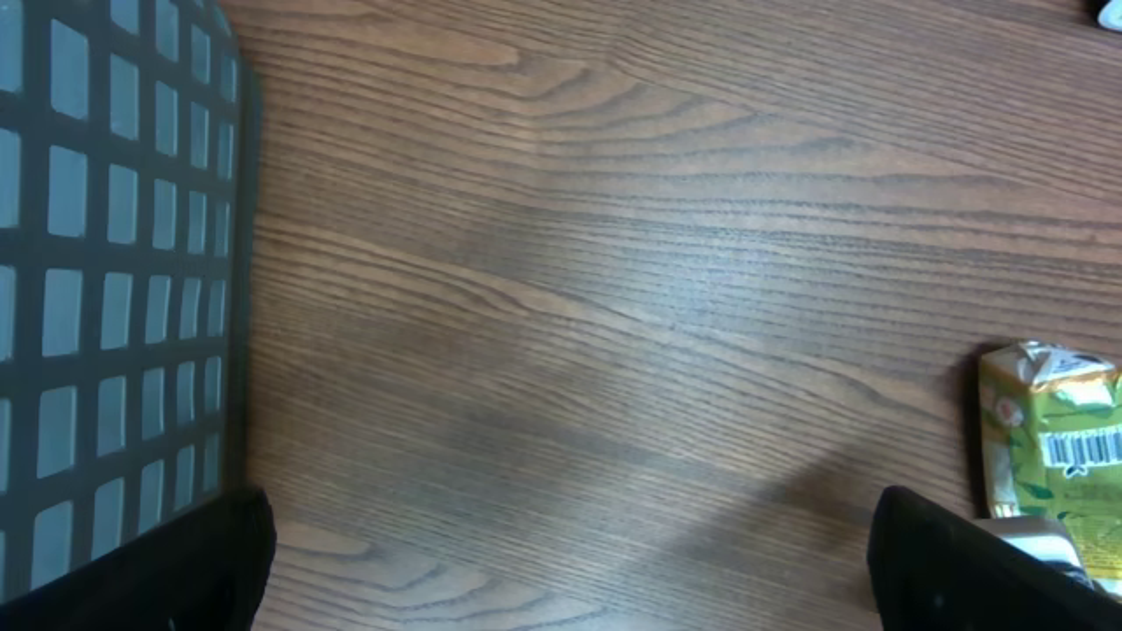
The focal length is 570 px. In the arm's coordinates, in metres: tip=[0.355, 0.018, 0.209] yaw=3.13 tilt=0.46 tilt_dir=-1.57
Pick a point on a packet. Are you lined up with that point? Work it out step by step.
Packet: at (1049, 393)
Spot straight below the gripper: (563, 379)
Gap right in the picture ≈ 0.234 m
Gap up in the picture ≈ 0.001 m
Picture right, in the arm's axes = (cos(yaw), sin(yaw)) = (cos(3.13), sin(3.13)) = (-1.000, 0.012)
Picture up, in the arm's axes = (-sin(yaw), cos(yaw)) = (-0.012, -1.000)
Move = gap right · picture right + gap up · picture up = 0.234 · (-1.000, 0.012) + 0.001 · (-0.012, -1.000) = (-0.234, 0.002) m
Goal = tip + move = (0.355, 0.018) + (-0.234, 0.002) = (0.121, 0.020) m
Distance to move = √((-0.234)² + 0.002²) = 0.234 m
Lined up (within 0.02 m)? 0.234 ≥ 0.02, so no
